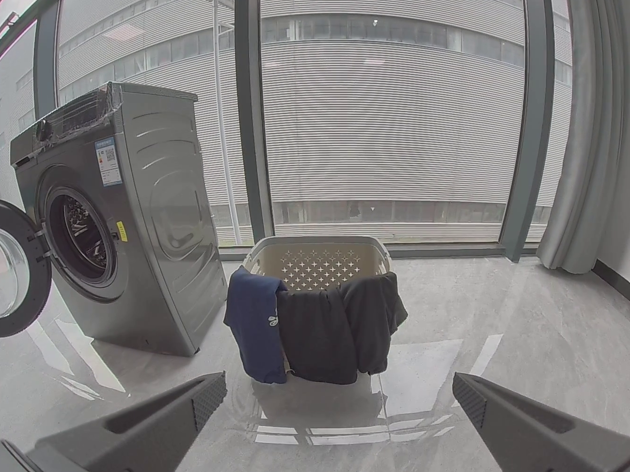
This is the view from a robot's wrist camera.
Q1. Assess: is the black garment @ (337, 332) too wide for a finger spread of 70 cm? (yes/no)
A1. No.

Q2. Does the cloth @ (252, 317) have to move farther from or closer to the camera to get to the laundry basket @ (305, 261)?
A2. Farther.

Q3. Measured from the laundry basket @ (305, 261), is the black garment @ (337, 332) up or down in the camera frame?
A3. Down.

